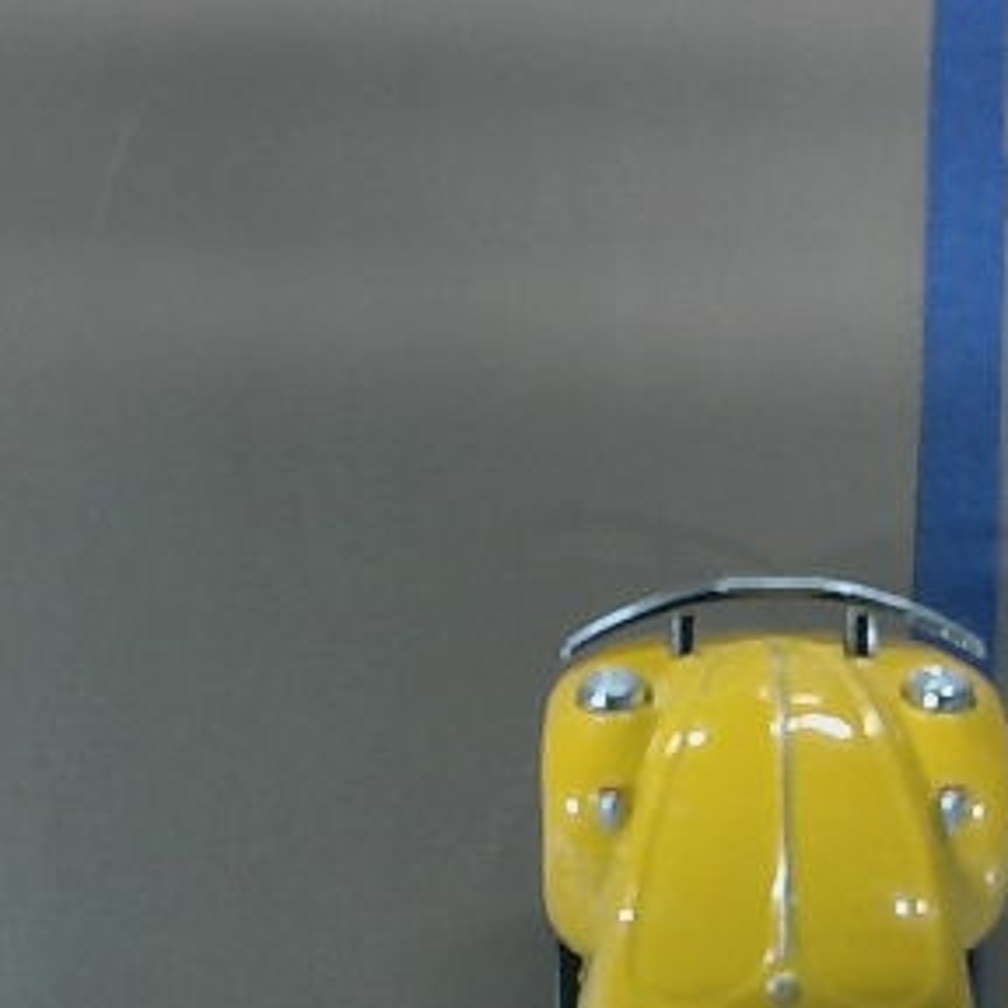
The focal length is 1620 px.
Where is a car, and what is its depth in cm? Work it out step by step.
Position in the image: (778, 796)
Edge pixels: (565, 1001), (971, 1001)
Size in the image = 971 - 565 = 406 px
Physical size ~ 3.7 cm
Depth = focal length * physical size / size in the image = 1620 * 3.7 / 406 = 14.8 cm
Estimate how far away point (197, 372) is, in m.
0.207
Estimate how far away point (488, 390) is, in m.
0.207
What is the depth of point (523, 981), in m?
0.200
